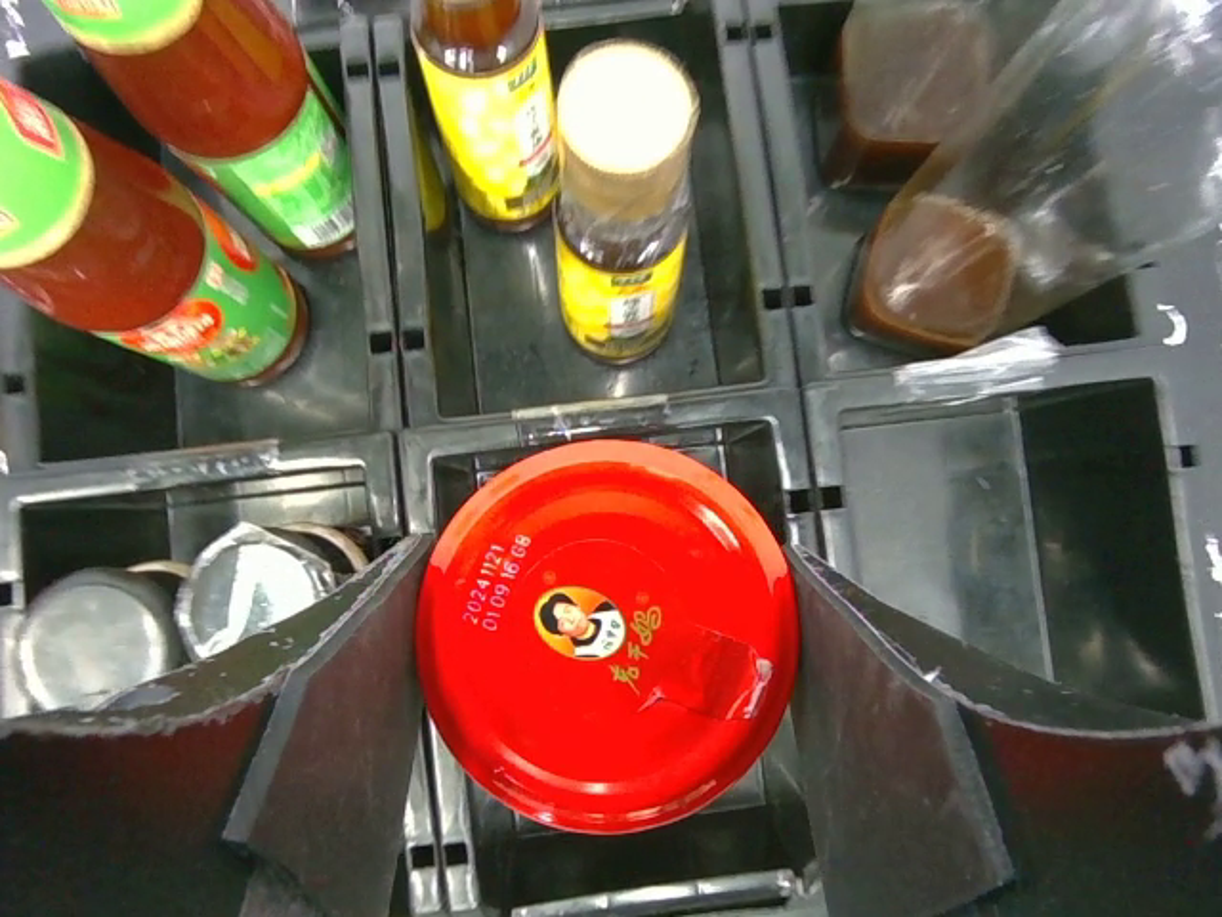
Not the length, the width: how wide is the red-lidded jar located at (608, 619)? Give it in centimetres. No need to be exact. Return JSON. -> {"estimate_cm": 6}
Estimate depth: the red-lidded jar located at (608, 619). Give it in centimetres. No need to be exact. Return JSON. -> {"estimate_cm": 12}
